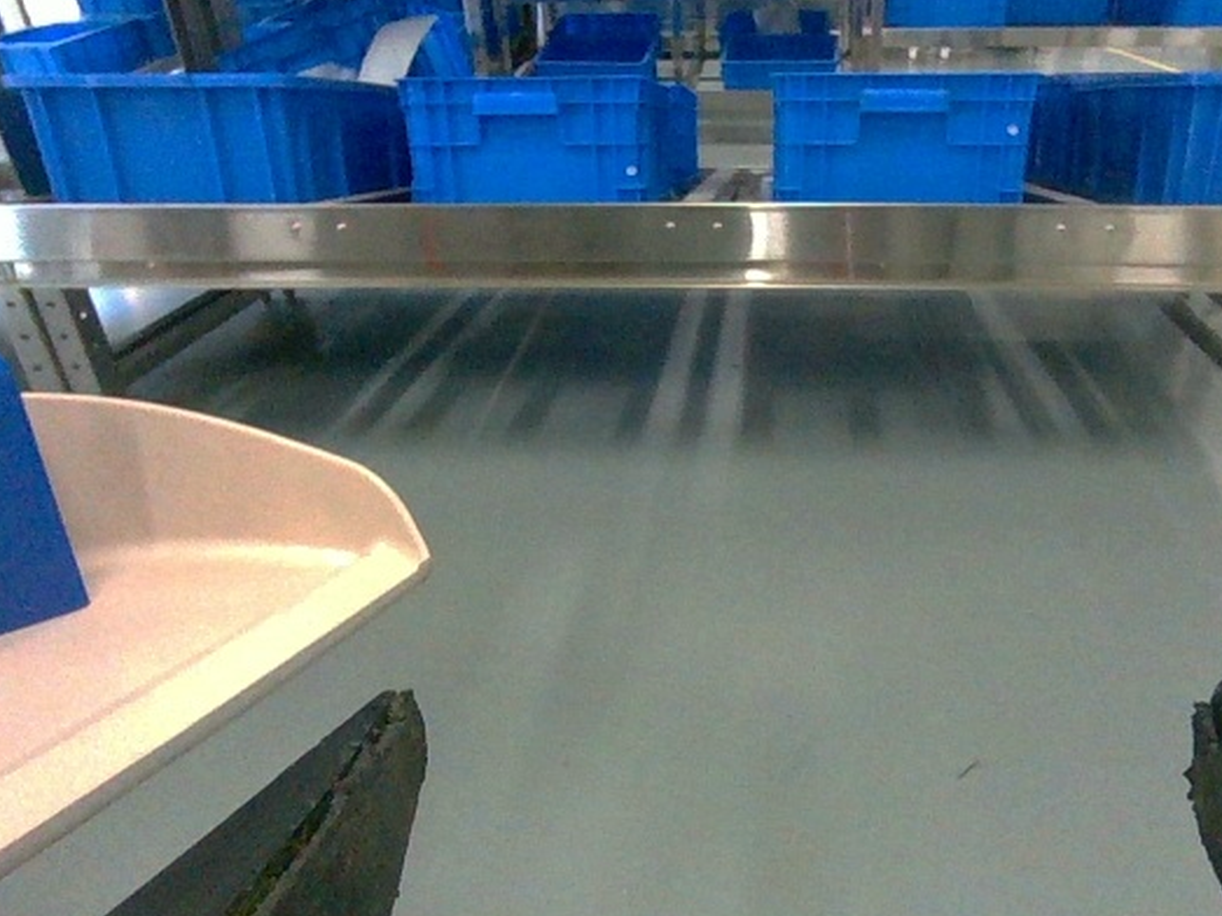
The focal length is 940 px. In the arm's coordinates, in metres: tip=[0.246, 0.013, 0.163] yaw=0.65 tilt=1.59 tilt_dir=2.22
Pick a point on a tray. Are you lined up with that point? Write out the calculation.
Tray: at (183, 566)
Where the gripper would land if lowered straight down: below the image
Gap right in the image ≈ -0.181 m
Gap up in the image ≈ 0.174 m
Image right, in the arm's axes = (cos(yaw), sin(yaw)) = (cos(0.65), sin(0.65)) = (0.796, 0.605)
Image up, in the arm's axes = (-sin(yaw), cos(yaw)) = (-0.605, 0.796)
Move = gap right × image right + gap up × image up = -0.181 × (0.796, 0.605) + 0.174 × (-0.605, 0.796) = (-0.249, 0.029) m
Target = tip + move = (0.246, 0.013) + (-0.249, 0.029) = (-0.003, 0.042) m
Distance to move = √((-0.249)² + 0.029²) = 0.251 m
Lined up (within 0.02 m)? 0.251 ≥ 0.02, so no
